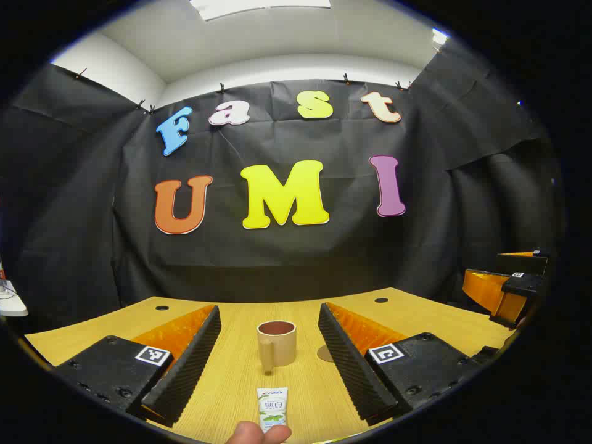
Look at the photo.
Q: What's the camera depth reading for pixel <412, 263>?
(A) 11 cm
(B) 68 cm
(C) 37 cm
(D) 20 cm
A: (B)
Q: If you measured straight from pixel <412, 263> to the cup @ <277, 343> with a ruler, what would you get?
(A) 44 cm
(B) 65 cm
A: (B)
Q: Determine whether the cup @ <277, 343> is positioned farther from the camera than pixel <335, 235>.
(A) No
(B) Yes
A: (A)
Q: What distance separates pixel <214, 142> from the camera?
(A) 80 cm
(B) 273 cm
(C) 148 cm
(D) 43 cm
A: (A)
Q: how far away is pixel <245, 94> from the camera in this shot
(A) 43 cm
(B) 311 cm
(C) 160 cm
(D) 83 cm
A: (D)
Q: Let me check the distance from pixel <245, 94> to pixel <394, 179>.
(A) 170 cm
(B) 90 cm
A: (B)
